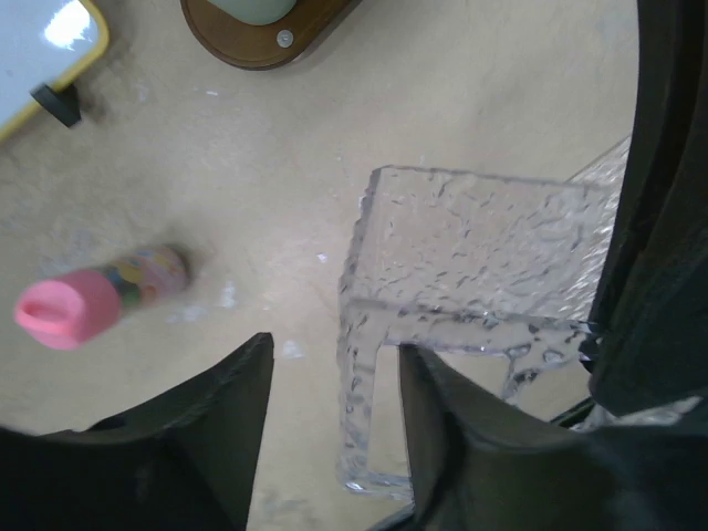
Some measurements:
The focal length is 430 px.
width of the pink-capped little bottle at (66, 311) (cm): 3.9
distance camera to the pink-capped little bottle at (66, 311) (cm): 23.4
